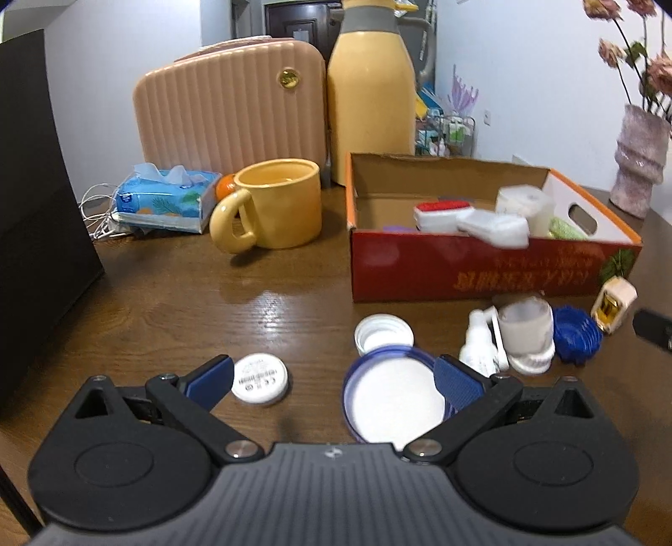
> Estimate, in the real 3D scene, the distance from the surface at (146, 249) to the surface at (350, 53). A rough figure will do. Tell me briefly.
It's about 15 inches.
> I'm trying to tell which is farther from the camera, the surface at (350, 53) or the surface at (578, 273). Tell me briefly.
It's the surface at (350, 53).
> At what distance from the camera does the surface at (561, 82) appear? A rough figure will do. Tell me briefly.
32 inches, roughly.
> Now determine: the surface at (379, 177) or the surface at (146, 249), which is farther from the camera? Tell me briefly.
It's the surface at (379, 177).
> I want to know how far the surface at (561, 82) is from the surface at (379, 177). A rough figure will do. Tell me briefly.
I'd say 44 inches.
